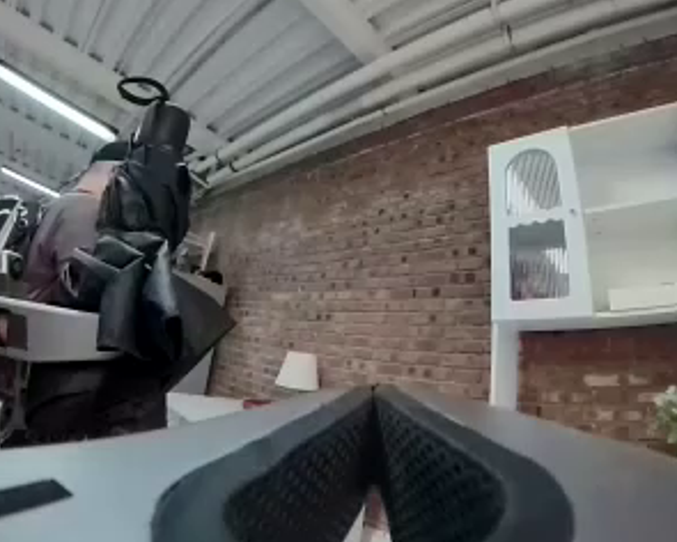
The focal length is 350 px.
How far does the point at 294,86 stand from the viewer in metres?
2.466

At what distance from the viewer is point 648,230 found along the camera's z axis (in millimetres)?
948

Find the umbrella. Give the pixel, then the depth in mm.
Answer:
[118,276], 190 mm

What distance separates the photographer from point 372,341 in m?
1.785

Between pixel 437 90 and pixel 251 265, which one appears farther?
pixel 251 265

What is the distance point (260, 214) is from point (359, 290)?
1.399 m

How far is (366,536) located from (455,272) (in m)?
1.204

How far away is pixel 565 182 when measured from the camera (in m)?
0.983

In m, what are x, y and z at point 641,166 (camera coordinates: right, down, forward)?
(1.169, -0.365, 1.017)

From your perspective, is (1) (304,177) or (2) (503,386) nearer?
(2) (503,386)

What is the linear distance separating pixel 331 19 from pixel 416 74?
578mm

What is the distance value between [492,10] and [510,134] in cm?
61.7

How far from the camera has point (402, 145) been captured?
6.664ft

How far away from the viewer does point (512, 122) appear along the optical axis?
5.028 feet

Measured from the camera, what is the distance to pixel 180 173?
0.855 ft

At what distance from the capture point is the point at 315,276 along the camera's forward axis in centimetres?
223.1

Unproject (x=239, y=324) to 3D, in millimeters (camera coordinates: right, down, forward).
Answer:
(-750, 418, 2663)

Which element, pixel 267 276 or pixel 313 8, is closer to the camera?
pixel 313 8
